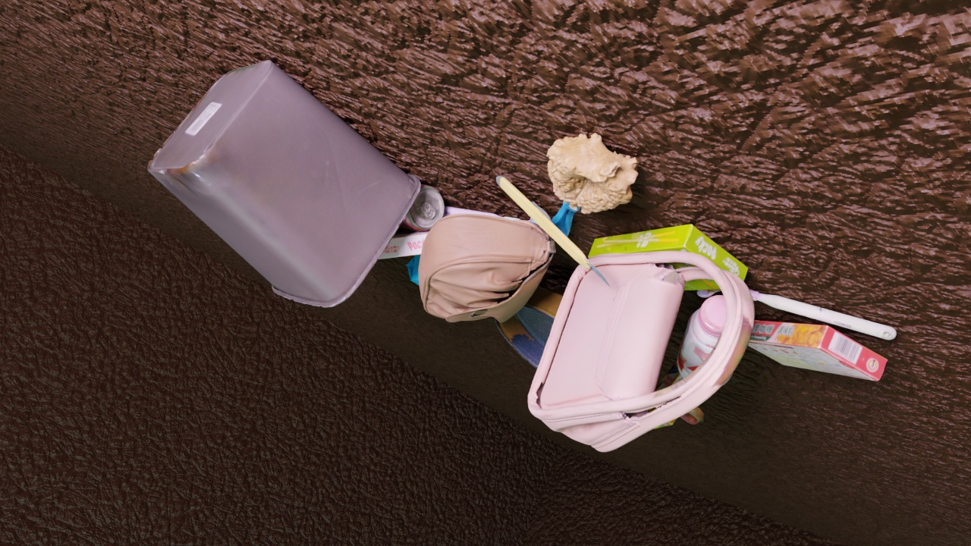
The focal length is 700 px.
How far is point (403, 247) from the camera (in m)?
0.911
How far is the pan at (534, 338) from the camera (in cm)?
90.2
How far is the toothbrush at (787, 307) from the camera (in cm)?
70.8
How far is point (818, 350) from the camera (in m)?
0.741
